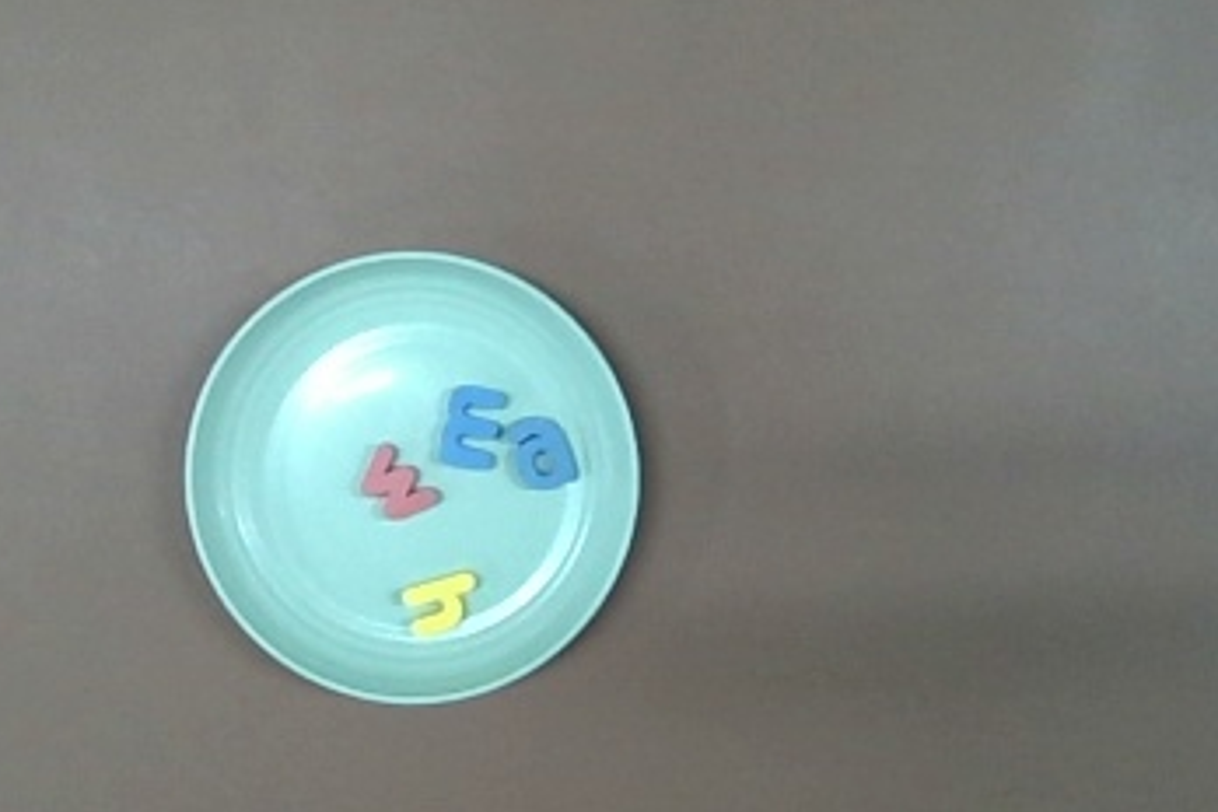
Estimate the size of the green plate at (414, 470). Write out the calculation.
Real size ≈ 20.0 cm
Edge pixels: (187, 477), (638, 477)
Apparent size = 638 - 187 = 451 px
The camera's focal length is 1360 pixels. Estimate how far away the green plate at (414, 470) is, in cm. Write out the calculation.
Depth = focal length · real size / apparent size = 1360 · 20.0 / 451 = 60.3 cm
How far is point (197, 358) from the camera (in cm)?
62.3
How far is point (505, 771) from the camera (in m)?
0.631
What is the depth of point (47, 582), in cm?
63.3
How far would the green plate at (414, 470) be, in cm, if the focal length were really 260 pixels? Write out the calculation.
Depth = focal length · real size / apparent size = 260 · 20.0 / 451 = 11.5 cm
